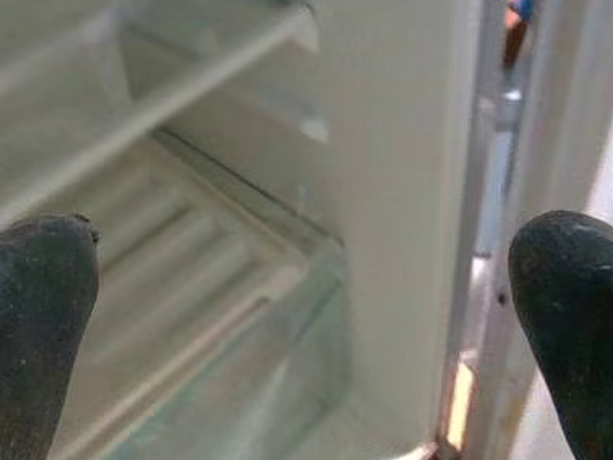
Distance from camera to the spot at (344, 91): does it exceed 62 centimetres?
no
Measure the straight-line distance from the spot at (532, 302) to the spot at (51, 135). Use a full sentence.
The real-world distance between the spot at (532, 302) and the spot at (51, 135) is approximately 22.9 centimetres.
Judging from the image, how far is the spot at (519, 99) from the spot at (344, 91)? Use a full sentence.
Going straight from the spot at (519, 99) to the spot at (344, 91) covers 10.1 centimetres.
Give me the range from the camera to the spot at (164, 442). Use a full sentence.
In this image, the depth of the spot at (164, 442) is roughly 43.4 centimetres.
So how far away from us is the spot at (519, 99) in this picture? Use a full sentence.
The camera is separated from the spot at (519, 99) by 29.8 centimetres.
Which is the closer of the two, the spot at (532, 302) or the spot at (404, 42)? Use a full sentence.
Of the spot at (532, 302) and the spot at (404, 42), the shallower in depth is the spot at (532, 302).
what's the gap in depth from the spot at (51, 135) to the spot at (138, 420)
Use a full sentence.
Along the depth axis, the spot at (138, 420) lies beyond the spot at (51, 135) by 12.0 centimetres.
